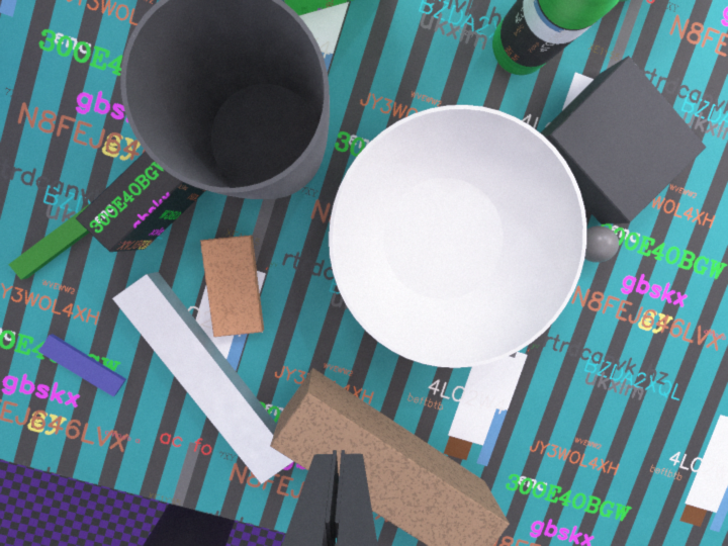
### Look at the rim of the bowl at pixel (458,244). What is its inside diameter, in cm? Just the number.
15.9

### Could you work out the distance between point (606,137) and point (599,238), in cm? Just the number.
6.7

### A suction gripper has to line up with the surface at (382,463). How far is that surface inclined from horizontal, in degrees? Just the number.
0

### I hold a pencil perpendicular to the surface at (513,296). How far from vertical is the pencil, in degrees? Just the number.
36

